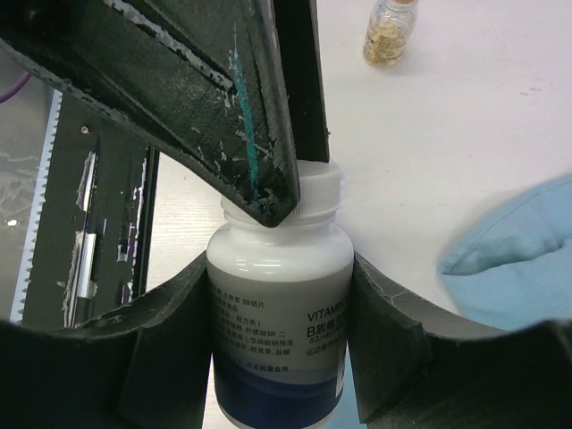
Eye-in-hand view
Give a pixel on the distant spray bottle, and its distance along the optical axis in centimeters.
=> distant spray bottle not visible
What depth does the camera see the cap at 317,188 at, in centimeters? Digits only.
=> 10.0
